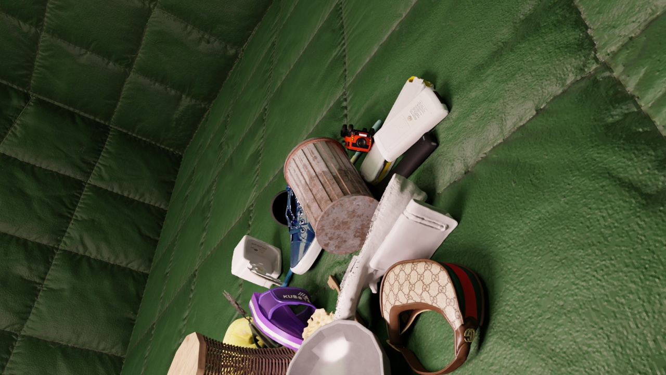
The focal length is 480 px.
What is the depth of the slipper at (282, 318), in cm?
91.5
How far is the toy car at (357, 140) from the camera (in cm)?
91.7
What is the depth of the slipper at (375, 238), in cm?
72.4
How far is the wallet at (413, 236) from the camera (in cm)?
66.2
